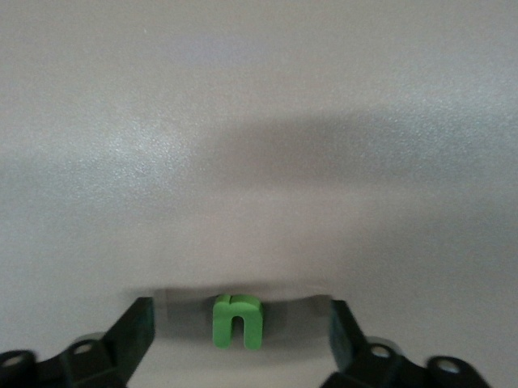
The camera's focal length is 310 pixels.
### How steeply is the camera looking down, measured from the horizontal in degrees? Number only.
82

